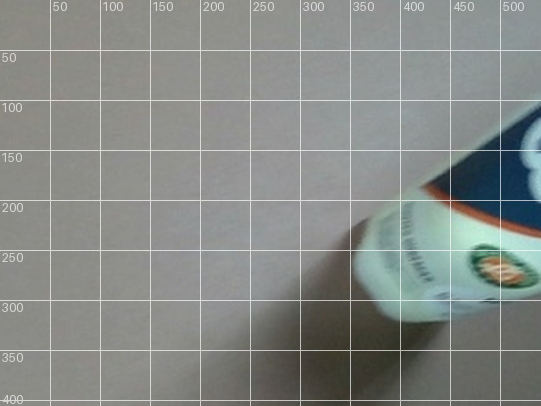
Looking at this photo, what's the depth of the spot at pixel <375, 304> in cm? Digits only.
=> 40.0
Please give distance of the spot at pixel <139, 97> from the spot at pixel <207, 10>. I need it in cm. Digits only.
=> 7.1
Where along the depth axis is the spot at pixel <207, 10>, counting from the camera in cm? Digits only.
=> 42.7
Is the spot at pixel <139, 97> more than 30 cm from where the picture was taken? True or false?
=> true
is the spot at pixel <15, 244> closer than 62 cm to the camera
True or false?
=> true
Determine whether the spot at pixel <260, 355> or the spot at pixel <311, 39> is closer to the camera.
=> spot at pixel <260, 355>
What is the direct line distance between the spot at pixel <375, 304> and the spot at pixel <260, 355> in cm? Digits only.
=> 7.4
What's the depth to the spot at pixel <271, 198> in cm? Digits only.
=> 40.2
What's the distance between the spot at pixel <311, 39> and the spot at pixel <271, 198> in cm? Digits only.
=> 10.6
